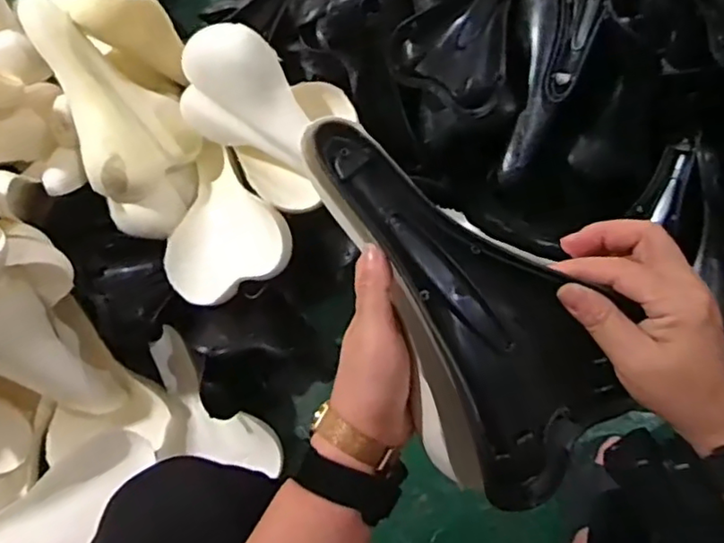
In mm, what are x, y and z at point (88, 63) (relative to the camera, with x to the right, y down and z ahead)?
(-330, -251, 759)

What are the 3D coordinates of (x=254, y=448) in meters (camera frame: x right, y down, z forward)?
(-0.135, 0.223, 0.790)

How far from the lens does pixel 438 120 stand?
0.82 m

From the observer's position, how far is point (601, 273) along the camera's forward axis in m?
0.36

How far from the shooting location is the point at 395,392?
0.37 m

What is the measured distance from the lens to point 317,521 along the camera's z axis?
14.48 inches

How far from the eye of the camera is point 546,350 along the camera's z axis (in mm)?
397

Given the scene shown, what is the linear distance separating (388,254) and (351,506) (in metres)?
0.15

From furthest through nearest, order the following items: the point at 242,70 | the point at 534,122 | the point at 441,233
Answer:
the point at 534,122
the point at 242,70
the point at 441,233

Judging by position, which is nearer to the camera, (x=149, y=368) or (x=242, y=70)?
(x=242, y=70)

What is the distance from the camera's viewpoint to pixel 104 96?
0.77 meters

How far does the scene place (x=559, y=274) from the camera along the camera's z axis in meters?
0.37

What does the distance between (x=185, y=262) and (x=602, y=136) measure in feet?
1.88

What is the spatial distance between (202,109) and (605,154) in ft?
1.73

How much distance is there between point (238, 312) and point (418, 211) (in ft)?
1.57

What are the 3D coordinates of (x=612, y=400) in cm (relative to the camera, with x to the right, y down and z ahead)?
(15.9, 8.2, 39.4)

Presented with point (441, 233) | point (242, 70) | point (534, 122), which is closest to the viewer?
point (441, 233)

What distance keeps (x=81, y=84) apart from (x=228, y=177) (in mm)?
204

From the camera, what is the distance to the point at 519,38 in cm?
78.1

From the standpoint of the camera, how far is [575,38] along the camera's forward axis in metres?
0.74

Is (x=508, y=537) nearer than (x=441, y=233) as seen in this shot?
No

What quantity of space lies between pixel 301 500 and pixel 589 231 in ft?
0.78

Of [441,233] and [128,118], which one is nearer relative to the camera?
[441,233]
